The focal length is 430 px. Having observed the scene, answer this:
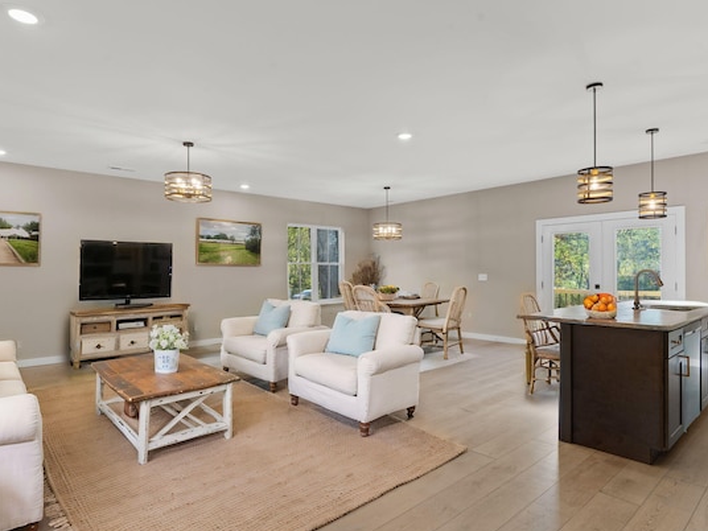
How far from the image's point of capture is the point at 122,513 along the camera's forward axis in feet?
7.35

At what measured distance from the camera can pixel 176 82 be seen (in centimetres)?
313

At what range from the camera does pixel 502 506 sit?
90.6 inches

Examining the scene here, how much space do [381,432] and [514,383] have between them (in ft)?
6.60

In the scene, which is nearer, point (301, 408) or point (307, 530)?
point (307, 530)

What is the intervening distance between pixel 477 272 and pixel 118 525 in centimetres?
642

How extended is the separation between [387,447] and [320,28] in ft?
9.00

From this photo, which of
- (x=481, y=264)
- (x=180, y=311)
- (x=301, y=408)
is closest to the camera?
(x=301, y=408)

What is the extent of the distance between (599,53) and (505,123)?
131 cm

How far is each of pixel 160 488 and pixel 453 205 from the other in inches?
260

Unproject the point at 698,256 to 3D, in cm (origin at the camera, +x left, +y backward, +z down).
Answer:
(-416, -521, -11)

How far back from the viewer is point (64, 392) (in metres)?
4.31

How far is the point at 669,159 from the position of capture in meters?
5.42

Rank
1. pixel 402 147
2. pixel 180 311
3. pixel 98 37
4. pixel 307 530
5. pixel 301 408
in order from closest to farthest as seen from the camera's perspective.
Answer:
pixel 307 530 < pixel 98 37 < pixel 301 408 < pixel 402 147 < pixel 180 311

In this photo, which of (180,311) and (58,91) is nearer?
(58,91)

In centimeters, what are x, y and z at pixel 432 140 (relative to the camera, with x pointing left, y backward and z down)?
(-84, -459, -134)

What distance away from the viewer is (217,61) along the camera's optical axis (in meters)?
2.82

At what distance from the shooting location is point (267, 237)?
25.7ft

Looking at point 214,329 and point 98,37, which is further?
point 214,329

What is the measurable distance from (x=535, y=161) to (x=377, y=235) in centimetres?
269

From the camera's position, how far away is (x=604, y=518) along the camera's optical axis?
7.22 feet

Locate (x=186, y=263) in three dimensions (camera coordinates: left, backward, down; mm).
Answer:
(2650, -6788, -35)

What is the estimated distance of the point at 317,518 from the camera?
7.20 feet
